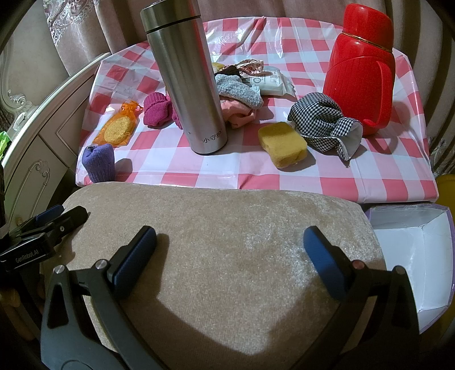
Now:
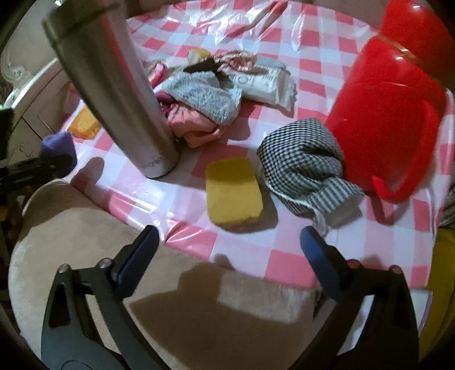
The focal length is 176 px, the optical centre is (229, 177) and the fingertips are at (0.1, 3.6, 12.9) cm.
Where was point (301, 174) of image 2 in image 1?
[322, 119]
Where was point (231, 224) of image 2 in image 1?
[288, 162]
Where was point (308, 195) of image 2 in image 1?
[330, 133]
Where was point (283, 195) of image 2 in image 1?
[315, 137]
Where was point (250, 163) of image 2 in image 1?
[287, 123]
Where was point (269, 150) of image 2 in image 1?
[298, 111]
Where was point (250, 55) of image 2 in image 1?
[259, 62]
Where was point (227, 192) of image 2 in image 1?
[280, 140]
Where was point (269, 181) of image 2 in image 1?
[303, 131]
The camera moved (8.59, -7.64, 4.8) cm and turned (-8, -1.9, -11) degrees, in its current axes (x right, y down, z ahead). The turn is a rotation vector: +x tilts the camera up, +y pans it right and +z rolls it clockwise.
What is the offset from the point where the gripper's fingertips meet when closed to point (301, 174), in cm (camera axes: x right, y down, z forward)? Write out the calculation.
Match in image 1: (322, 119)
Lens distortion: too large to triangulate
Estimated depth ≈ 14.3 cm
Right of the camera ≈ 6.2 cm
Down from the camera ≈ -0.3 cm
Offset = (right, down, depth) - fingertips = (6.2, -0.3, 14.3) - (0.1, 3.6, 12.9) = (6.1, -3.9, 1.4) cm
Between the fingers? no
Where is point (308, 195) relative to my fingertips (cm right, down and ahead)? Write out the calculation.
Match in image 1: (330, 133)
Lens distortion: too large to triangulate
Estimated depth ≈ 14.7 cm
Right of the camera ≈ 7.2 cm
Down from the camera ≈ 1.6 cm
Offset = (right, down, depth) - fingertips = (7.2, 1.6, 14.7) - (0.1, 3.6, 12.9) = (7.1, -2.0, 1.8) cm
Between the fingers? no
